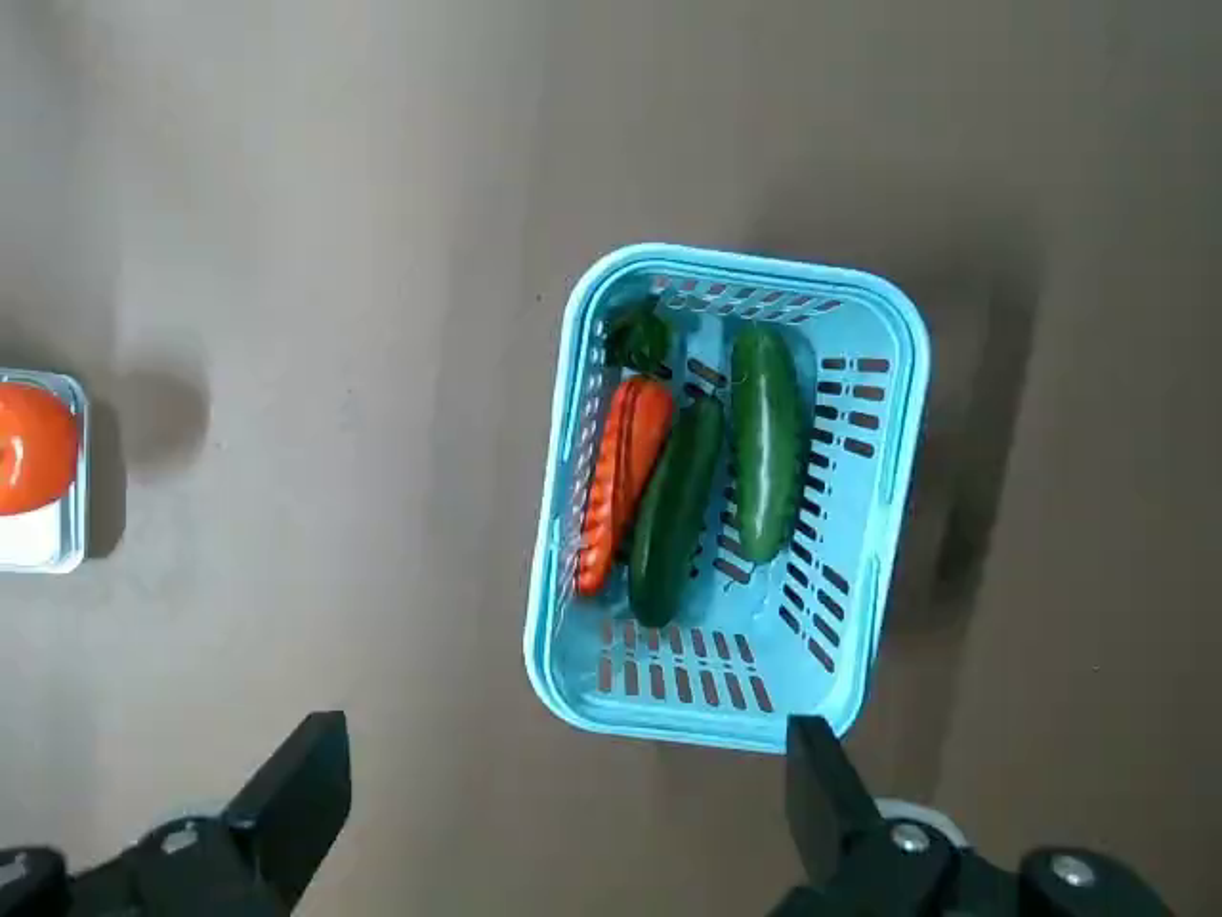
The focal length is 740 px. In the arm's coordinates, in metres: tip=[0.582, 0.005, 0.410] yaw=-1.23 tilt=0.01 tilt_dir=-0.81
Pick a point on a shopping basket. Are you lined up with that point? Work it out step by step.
Shopping basket: at (869, 554)
Going straight down, the gripper lands at: (600, 479)
Gap right in the image ≈ 0.158 m
Gap up in the image ≈ -0.031 m
Image right, in the arm's axes = (cos(yaw), sin(yaw)) = (cos(-1.23), sin(-1.23)) = (0.334, -0.942)
Image up, in the arm's axes = (-sin(yaw), cos(yaw)) = (0.942, 0.334)
Move = gap right × image right + gap up × image up = 0.158 × (0.334, -0.942) + (-0.031) × (0.942, 0.334) = (0.024, -0.159) m
Goal = tip + move = (0.582, 0.005) + (0.024, -0.159) = (0.606, -0.154) m
Length of the move = √(0.024² + (-0.159)²) = 0.161 m
Lined up (within 0.02 m)? 0.161 ≥ 0.02, so no
